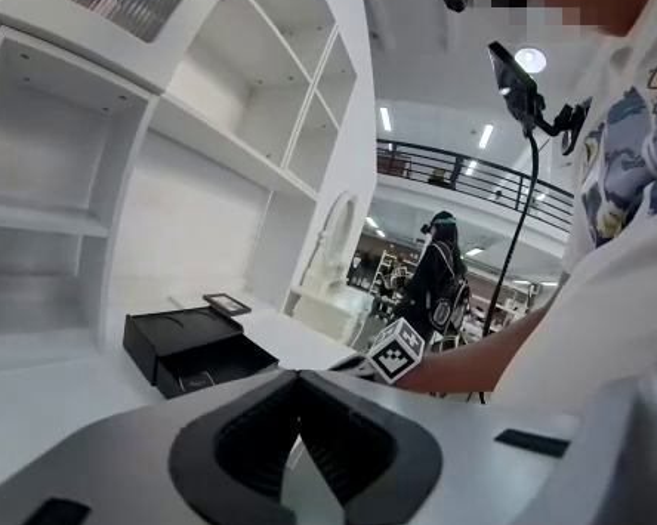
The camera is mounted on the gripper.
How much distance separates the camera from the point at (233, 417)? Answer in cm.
6cm

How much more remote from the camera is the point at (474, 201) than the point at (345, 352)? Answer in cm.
289cm

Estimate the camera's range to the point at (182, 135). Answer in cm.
44cm

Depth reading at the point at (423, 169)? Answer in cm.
436cm

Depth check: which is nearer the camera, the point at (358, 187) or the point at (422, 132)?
the point at (358, 187)

